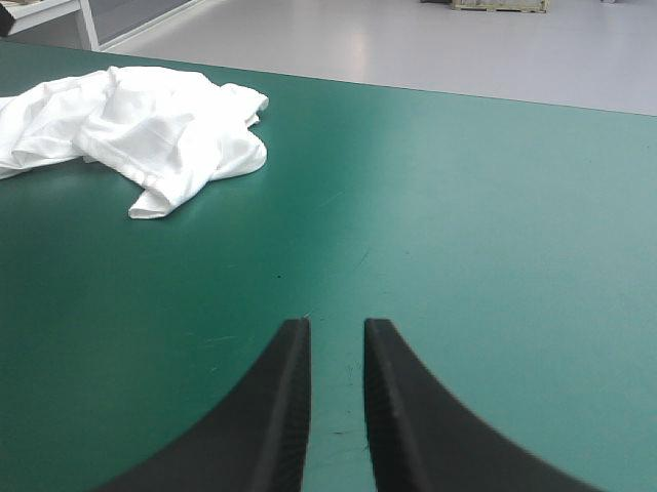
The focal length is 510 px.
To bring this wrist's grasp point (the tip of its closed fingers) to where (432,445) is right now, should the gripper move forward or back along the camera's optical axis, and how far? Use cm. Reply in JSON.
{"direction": "back", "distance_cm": 5.3}

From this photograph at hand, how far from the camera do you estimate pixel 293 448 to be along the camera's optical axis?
8.9cm

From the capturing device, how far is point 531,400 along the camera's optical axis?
0.323 metres

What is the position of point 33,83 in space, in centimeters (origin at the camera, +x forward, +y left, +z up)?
(73.9, 42.4, 20.1)

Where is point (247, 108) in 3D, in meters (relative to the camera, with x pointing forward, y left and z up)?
(0.621, 0.097, 0.140)

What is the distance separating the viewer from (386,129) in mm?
639

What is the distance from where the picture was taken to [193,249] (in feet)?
1.433

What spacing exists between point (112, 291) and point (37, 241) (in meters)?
0.104

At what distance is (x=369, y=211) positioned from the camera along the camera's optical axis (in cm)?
49.0

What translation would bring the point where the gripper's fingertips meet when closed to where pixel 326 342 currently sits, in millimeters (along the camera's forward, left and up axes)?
(234, 1, -53)

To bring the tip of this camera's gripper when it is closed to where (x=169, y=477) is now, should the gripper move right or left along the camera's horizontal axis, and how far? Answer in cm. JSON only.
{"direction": "left", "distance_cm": 2.0}

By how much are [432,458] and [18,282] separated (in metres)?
0.419

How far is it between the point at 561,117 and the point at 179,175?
1.633 feet

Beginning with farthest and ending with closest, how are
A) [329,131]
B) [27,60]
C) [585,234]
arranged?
[27,60], [329,131], [585,234]

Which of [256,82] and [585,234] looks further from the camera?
[256,82]

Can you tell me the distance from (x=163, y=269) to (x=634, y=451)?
347mm

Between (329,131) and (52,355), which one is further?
(329,131)

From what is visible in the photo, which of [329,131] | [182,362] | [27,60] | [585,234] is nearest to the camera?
[182,362]

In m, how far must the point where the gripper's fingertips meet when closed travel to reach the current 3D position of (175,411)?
0.226

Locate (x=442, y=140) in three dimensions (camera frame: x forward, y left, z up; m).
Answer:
(0.618, -0.141, 0.099)

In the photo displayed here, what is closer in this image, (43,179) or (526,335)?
(526,335)

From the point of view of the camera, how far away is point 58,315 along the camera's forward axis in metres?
0.372

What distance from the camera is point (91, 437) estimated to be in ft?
0.970

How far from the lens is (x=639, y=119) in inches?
26.64

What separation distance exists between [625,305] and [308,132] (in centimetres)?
38.8

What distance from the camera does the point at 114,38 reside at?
335.7 centimetres

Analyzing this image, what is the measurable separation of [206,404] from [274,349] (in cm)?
23.9
